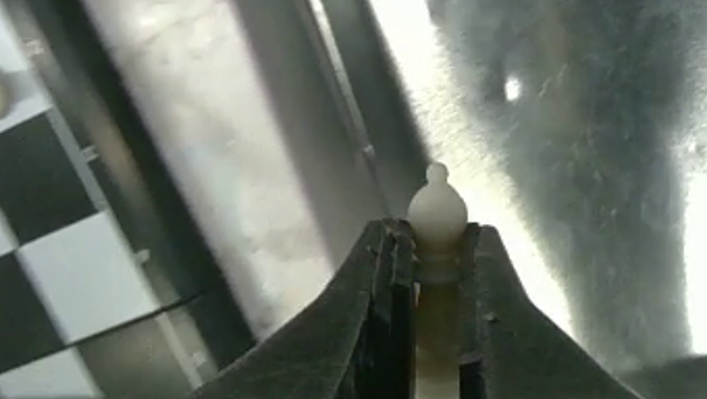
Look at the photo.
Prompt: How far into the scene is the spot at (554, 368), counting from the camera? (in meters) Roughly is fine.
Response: 0.09 meters

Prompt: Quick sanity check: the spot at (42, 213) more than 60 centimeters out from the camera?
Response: no

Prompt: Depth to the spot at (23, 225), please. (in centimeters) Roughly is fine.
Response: 27 centimeters

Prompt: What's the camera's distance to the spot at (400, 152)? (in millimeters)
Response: 245 millimeters

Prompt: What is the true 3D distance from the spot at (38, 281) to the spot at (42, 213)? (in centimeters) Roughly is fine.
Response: 2 centimeters

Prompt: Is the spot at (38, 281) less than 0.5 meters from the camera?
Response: yes

